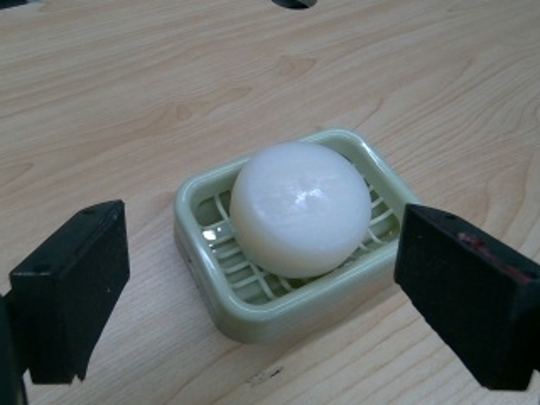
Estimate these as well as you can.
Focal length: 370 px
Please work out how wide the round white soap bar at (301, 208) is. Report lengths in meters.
~0.065 m.
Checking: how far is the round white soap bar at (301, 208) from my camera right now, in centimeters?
~16.3 cm.
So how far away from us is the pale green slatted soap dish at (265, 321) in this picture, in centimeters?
~15.9 cm.
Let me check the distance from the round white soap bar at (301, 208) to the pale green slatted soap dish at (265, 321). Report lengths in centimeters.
~5.2 cm.
